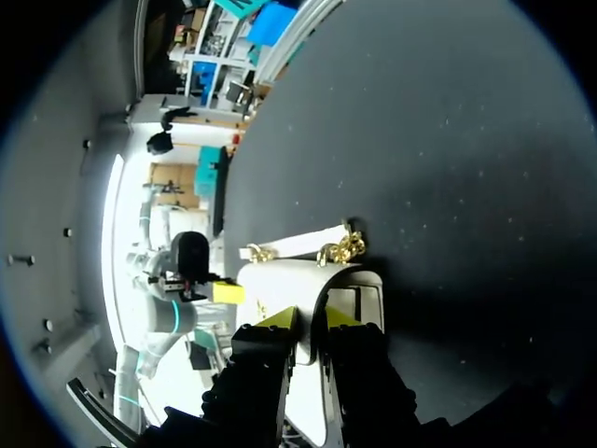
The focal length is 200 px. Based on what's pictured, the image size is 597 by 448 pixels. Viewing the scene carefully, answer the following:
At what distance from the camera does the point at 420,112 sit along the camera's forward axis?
9.3 centimetres

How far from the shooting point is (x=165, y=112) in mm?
2203

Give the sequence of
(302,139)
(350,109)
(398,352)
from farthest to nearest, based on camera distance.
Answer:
(302,139)
(350,109)
(398,352)

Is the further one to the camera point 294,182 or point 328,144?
point 294,182

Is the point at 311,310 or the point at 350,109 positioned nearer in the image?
the point at 311,310

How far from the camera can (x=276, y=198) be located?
0.274 metres

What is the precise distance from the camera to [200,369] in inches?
92.22

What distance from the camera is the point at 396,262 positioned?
111mm

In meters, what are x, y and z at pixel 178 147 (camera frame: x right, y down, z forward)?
(-2.082, -1.367, 2.451)

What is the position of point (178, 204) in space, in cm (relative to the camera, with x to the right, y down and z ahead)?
(-146.1, -30.9, 186.3)

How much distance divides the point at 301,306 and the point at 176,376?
393.2 centimetres

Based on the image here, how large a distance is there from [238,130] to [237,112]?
0.400 meters

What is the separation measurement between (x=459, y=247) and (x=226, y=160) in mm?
1524

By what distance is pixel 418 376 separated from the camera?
0.084 metres

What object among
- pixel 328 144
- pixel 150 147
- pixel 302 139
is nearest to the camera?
pixel 328 144

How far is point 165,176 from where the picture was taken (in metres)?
2.543

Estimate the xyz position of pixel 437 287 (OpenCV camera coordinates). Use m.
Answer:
(0.068, 0.029, 0.087)

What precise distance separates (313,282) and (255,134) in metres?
0.429

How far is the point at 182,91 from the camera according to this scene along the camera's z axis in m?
2.386

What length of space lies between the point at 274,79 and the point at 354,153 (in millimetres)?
786

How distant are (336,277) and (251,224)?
0.991ft

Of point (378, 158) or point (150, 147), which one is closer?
point (378, 158)

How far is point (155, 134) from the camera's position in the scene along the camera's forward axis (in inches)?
81.51
